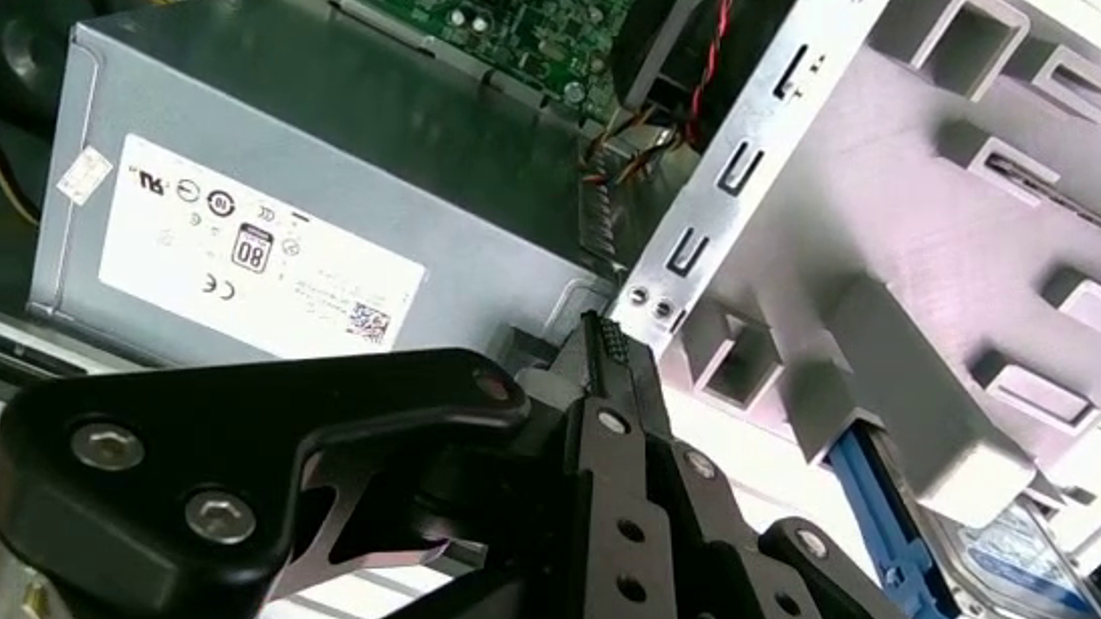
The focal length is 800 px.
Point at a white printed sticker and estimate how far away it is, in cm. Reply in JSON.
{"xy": [200, 246], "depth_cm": 20.3}
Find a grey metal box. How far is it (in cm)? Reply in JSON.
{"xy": [313, 192], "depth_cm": 19.5}
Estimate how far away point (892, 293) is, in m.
0.344
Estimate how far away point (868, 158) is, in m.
0.331
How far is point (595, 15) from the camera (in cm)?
28.7
